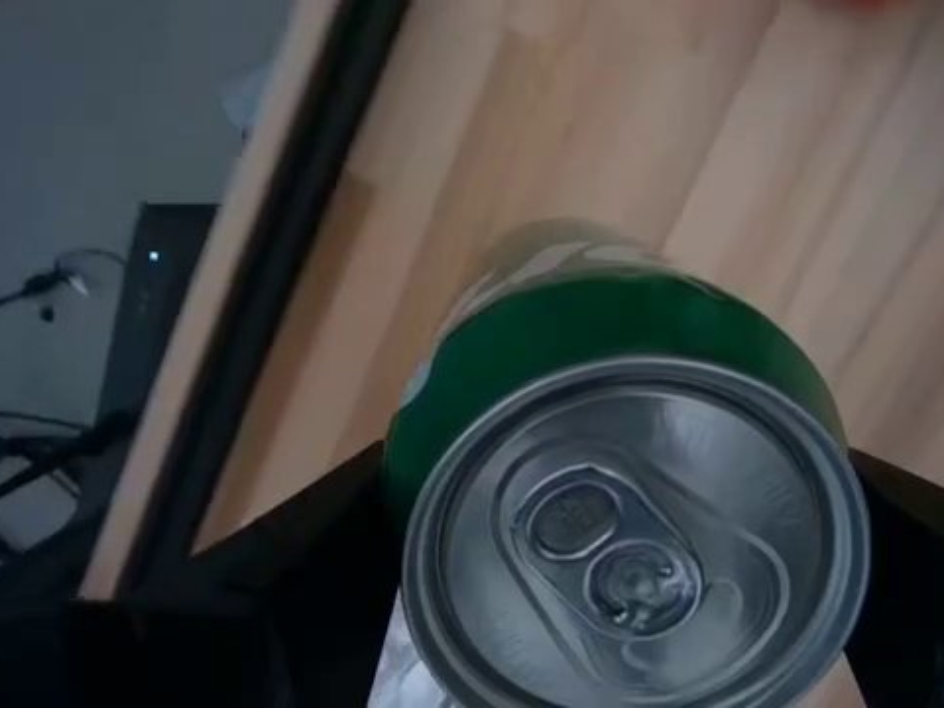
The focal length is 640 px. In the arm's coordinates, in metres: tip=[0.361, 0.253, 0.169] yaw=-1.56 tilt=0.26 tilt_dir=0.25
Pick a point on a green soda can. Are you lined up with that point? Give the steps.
Green soda can: pixel (634, 516)
Going straight down, the gripper lands at: (588, 471)
Error right in the picture ~ 0.005 m
Error up in the picture ~ 0.003 m
Picture right, in the arm's axes = (cos(yaw), sin(yaw)) = (cos(-1.56), sin(-1.56)) = (0.011, -1.000)
Picture up, in the arm's axes = (-sin(yaw), cos(yaw)) = (1.000, 0.011)
Move = error right * picture right + error up * picture up = 0.005 * (0.011, -1.000) + 0.003 * (1.000, 0.011) = (0.003, -0.005) m
Target = tip + move = (0.361, 0.253) + (0.003, -0.005) = (0.364, 0.248) m
Length of the move = sqrt(0.003**2 + (-0.005)**2) = 0.006 m
Lined up (within 0.02 m)? 0.006 < 0.02, so yes
